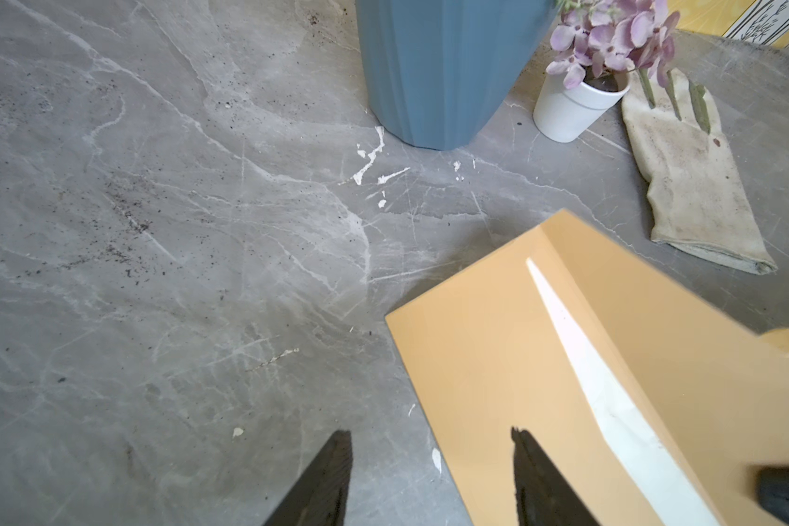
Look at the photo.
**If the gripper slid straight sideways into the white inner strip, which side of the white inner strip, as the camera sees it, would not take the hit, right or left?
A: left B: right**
B

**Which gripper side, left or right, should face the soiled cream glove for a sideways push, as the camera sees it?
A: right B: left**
A

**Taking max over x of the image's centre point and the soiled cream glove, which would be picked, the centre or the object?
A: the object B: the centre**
A

